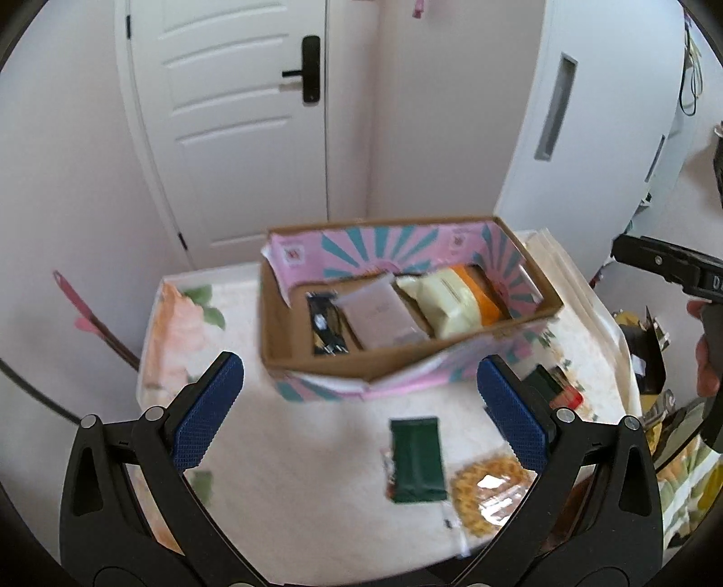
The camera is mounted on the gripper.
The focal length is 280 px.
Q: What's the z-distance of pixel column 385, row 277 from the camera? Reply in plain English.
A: Depth: 36 cm.
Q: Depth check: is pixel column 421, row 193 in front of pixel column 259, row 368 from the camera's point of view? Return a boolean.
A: False
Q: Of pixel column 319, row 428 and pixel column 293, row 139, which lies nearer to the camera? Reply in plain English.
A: The closer one is pixel column 319, row 428.
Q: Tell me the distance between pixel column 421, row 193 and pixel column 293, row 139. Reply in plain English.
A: Just about 60 cm.
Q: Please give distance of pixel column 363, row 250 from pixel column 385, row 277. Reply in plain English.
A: Close to 5 cm.
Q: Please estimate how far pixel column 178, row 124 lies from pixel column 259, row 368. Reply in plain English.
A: About 104 cm apart.
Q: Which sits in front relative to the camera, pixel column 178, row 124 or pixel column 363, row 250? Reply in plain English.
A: Pixel column 363, row 250 is the nearer one.
